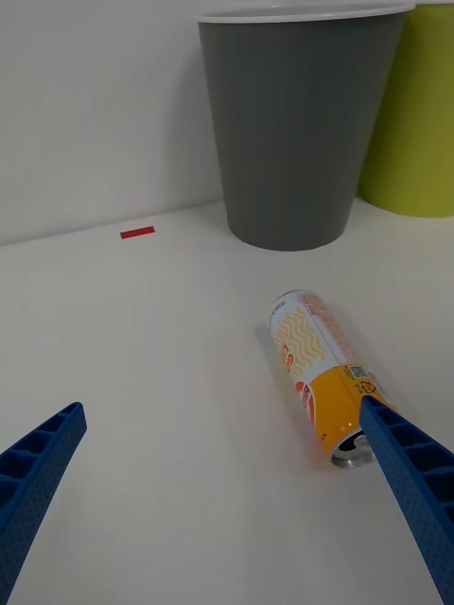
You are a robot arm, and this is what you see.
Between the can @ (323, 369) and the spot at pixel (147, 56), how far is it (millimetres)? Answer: About 404 mm apart.
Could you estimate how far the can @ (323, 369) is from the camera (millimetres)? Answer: It's roughly 252 mm from the lens.
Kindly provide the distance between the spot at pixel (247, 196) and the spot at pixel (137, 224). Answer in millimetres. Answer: roughly 181 mm
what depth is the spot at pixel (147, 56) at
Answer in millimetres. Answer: 424 mm or so.
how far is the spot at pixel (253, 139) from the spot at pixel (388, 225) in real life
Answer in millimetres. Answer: Around 230 mm, point to point.
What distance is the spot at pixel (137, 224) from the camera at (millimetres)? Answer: 527 mm.
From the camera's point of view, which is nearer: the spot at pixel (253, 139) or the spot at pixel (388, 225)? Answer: The closer one is the spot at pixel (253, 139).
